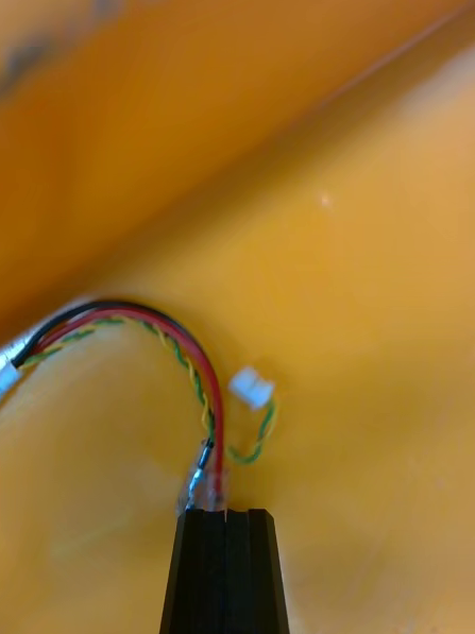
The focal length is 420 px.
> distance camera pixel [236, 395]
About 103mm.
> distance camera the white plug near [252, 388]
About 102mm.
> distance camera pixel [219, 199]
About 92mm.
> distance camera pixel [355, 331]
About 97mm.
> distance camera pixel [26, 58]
About 90mm.
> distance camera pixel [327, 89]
About 85mm.
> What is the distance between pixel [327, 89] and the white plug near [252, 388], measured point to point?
Roughly 67mm.
